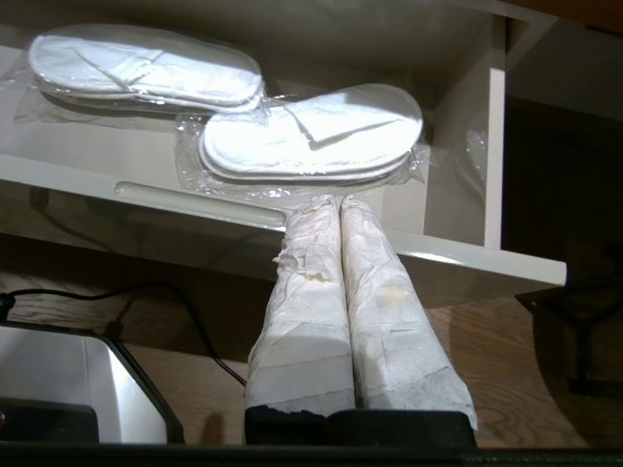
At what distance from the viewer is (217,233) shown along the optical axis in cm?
32.5

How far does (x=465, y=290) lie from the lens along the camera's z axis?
38.6 centimetres

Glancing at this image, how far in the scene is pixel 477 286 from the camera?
1.204ft

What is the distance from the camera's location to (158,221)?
0.320 metres
